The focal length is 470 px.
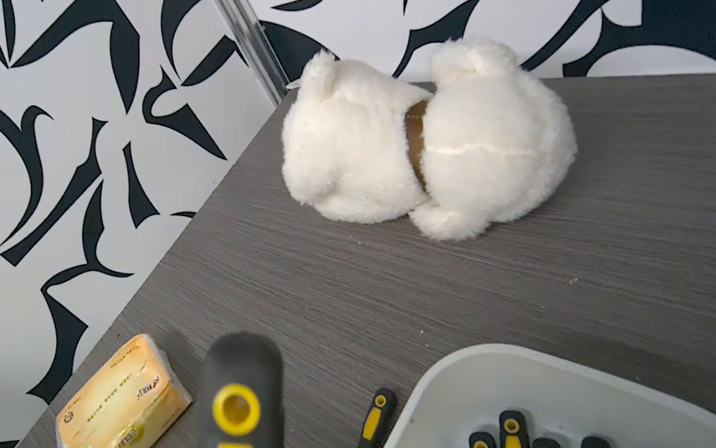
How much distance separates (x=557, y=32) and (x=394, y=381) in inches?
14.24

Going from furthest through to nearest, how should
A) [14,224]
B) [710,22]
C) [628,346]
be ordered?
[14,224] → [710,22] → [628,346]

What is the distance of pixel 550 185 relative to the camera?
40.0 centimetres

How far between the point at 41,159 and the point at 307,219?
0.347 metres

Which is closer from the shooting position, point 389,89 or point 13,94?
point 389,89

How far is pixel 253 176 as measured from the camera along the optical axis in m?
0.664

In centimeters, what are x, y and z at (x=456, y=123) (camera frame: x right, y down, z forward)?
(6.8, -7.0, 38.9)

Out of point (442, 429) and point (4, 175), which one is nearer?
point (442, 429)

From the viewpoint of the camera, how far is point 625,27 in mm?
503

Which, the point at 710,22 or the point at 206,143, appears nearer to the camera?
the point at 710,22

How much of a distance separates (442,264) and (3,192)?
51.2 centimetres

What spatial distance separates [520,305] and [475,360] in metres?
0.096

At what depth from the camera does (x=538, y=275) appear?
41.1 centimetres

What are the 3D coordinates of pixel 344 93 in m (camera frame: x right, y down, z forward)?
(-0.016, -0.104, 0.421)

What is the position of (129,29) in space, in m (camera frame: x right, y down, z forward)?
(-0.310, -0.247, 0.599)

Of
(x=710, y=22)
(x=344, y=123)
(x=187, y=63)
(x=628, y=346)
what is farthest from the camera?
(x=187, y=63)

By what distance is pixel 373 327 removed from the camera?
43.3cm

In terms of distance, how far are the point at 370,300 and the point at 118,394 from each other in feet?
0.889

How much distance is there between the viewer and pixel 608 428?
12.01 inches

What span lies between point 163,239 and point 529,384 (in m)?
0.551

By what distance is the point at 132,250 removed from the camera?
652mm

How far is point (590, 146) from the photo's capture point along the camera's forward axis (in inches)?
18.64

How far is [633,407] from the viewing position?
0.283 metres
